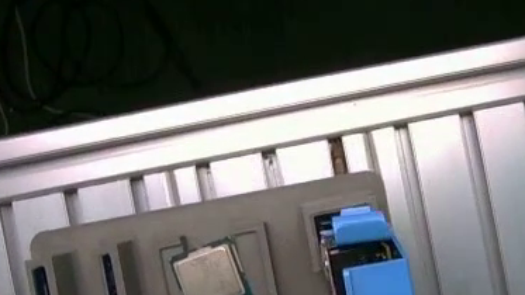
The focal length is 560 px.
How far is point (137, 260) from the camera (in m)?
0.32
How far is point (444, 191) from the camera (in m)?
0.33
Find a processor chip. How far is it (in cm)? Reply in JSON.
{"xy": [209, 271], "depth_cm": 30.9}
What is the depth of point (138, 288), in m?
0.31
